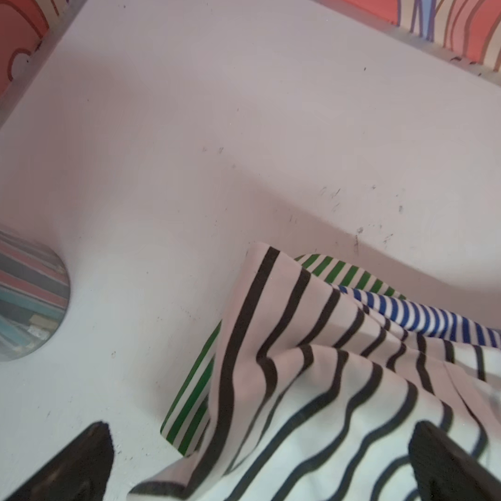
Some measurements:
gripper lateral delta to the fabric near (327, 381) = Right by 29 millimetres.
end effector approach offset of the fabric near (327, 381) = 35 millimetres.
